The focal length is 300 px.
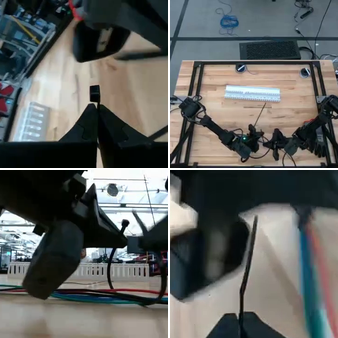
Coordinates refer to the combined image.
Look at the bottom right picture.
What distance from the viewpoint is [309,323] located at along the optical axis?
6.36 inches

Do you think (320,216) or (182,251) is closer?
(182,251)

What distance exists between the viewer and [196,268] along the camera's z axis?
160mm

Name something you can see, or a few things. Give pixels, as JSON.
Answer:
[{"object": "cables", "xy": [319, 306]}]

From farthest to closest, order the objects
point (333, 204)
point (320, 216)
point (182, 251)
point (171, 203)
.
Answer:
point (171, 203)
point (320, 216)
point (182, 251)
point (333, 204)

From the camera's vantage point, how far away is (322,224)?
0.673 feet

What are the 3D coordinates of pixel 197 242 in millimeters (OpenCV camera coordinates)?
(-30, -6, 156)

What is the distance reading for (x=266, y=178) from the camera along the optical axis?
10.9cm

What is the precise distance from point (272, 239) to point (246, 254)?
0.106 feet

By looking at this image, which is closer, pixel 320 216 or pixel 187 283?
pixel 187 283

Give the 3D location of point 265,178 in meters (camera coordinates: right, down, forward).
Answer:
(0.004, -0.027, 0.110)

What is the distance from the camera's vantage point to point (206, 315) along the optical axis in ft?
0.641

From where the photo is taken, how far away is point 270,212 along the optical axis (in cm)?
23.6

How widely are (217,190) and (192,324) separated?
10.9 cm

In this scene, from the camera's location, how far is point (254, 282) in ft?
0.647

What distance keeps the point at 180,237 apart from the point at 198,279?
0.026 meters

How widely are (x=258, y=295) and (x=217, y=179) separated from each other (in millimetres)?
93

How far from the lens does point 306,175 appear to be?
10.2cm
